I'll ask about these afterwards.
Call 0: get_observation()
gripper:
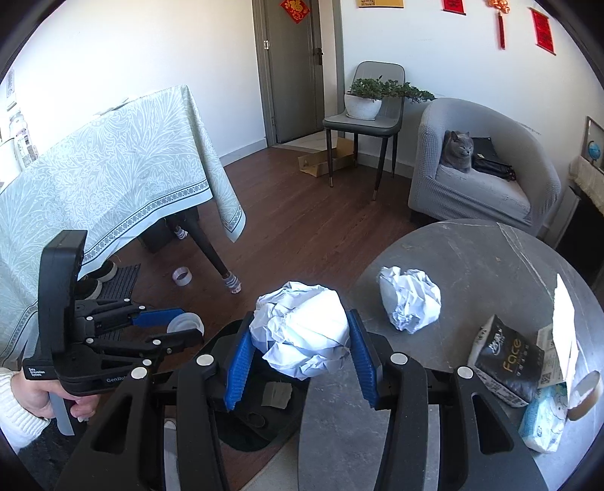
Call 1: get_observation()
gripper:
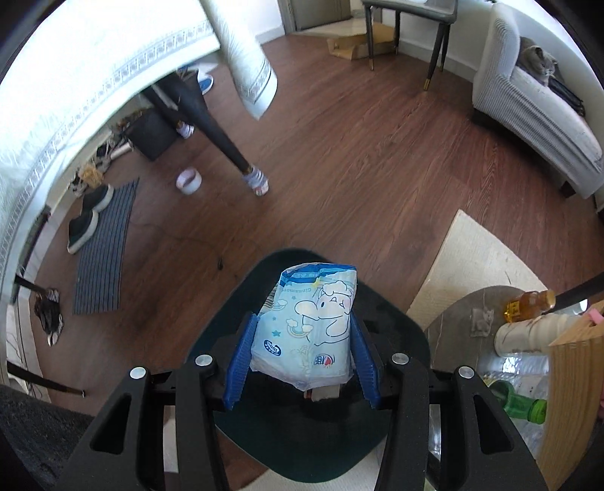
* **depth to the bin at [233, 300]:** 24.7 cm.
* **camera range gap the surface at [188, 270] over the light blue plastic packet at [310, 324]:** 47.0 cm.
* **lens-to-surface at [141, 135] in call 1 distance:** 66.9 cm.
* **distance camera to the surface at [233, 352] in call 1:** 8.3 cm.
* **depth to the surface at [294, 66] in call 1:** 95.9 cm.
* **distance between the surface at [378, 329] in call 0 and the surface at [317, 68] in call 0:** 285.8 cm.
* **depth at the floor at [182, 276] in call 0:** 90.9 cm.
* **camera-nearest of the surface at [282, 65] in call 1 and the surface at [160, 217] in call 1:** The surface at [160, 217] in call 1.
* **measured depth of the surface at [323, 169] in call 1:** 64.5 cm.
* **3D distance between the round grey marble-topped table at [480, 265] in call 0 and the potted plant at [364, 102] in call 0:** 121.1 cm.
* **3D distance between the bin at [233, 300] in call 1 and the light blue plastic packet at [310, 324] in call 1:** 15.1 cm.
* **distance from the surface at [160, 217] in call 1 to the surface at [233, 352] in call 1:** 76.4 cm.
